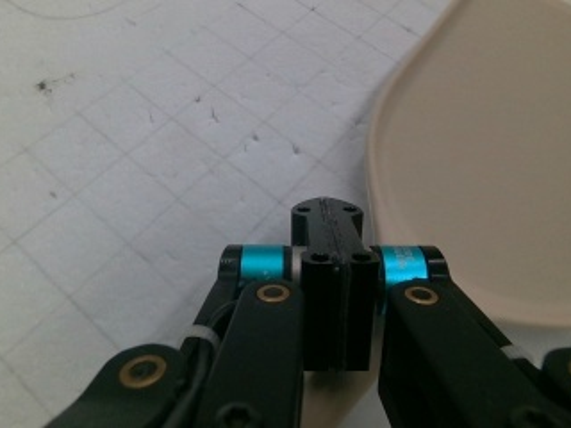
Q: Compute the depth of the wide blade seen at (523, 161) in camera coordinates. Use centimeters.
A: Roughly 12.3 centimeters
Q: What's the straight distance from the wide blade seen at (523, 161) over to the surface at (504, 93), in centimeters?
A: Roughly 3.5 centimeters
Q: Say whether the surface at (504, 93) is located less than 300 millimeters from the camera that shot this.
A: Yes
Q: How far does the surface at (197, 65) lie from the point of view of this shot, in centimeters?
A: Roughly 14.3 centimeters
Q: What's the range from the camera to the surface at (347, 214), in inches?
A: Roughly 3.6 inches
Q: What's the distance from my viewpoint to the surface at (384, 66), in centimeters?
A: Roughly 15.0 centimeters
